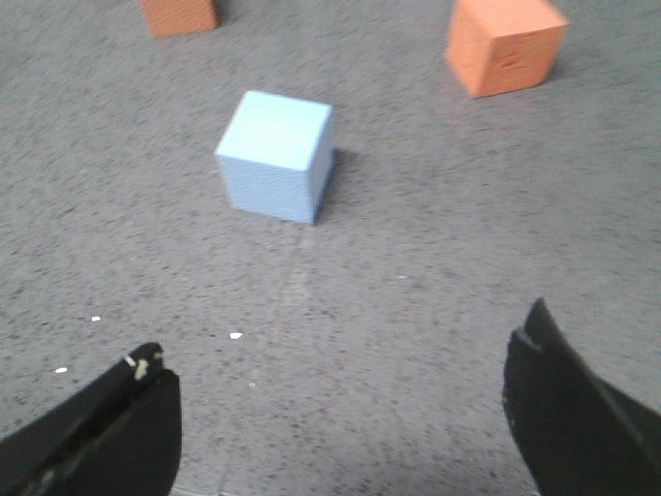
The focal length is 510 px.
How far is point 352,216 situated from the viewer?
1.189ft

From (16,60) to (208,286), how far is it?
0.302 meters

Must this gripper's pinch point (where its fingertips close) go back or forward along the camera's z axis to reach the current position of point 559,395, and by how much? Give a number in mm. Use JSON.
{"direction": "back", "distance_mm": 26}

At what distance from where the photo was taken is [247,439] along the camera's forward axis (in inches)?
11.09

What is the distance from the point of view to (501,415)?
287 millimetres

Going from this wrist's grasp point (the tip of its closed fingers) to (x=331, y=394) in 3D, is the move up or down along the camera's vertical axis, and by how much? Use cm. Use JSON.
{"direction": "down", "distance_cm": 5.9}

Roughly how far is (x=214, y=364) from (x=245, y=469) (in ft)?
0.203

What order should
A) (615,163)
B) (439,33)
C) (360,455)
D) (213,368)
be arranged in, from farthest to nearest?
(439,33), (615,163), (213,368), (360,455)

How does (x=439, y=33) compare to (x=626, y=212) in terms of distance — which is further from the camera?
(x=439, y=33)

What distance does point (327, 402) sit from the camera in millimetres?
292

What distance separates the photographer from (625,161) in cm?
38.8

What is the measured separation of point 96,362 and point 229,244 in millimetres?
109

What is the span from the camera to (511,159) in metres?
0.390

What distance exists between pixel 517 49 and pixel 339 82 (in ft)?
0.472

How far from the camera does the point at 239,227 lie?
358 millimetres

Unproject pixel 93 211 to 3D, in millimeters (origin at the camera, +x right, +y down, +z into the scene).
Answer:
(-167, -18, 365)

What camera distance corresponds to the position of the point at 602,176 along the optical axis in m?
0.380

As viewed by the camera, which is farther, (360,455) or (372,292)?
(372,292)

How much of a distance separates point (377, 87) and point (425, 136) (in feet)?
0.221

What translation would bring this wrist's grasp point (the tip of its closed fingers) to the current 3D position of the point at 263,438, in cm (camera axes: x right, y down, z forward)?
(-3.8, 8.0, 16.5)

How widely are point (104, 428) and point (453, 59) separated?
0.429m

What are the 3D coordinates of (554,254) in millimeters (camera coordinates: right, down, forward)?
(152, 12, 344)

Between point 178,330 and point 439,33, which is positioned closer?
point 178,330

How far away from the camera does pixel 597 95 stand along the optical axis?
427mm

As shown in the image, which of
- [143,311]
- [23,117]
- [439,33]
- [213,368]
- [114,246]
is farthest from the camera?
[439,33]

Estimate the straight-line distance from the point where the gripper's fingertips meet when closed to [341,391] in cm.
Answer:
18.8

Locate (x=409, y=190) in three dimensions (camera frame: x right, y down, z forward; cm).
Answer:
(6.1, -3.4, 37.4)
